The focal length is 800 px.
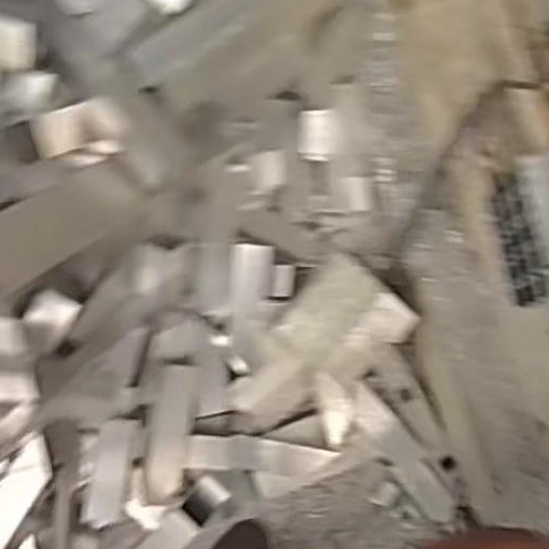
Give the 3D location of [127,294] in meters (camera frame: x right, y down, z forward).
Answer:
(-0.205, 0.028, 1.111)

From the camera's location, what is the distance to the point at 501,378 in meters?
1.13

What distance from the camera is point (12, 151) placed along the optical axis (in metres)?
0.95

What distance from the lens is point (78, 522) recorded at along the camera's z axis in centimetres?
110.1

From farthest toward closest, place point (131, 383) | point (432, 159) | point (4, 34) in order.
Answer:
1. point (131, 383)
2. point (432, 159)
3. point (4, 34)

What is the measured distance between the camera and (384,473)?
1.25 meters

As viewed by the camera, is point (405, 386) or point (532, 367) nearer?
point (532, 367)

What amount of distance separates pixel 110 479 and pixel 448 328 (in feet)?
1.76

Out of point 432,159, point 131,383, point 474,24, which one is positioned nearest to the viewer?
point 474,24

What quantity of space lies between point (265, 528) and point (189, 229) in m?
0.48

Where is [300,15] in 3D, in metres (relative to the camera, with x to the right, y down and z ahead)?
(0.038, -0.372, 1.164)

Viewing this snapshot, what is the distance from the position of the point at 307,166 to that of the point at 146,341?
0.35 m

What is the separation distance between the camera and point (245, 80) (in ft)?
3.58

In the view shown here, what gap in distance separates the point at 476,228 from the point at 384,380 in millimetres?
282

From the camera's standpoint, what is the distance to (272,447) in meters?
1.23

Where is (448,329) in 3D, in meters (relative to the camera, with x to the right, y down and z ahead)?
(0.255, 0.081, 1.163)

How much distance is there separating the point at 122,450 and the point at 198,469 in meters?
0.12

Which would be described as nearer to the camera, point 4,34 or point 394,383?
point 4,34

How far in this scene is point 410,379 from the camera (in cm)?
122.6

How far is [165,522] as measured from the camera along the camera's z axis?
46.94 inches

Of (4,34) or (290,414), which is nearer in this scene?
(4,34)

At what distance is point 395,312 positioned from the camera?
3.736 feet

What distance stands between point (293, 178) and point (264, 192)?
0.05m
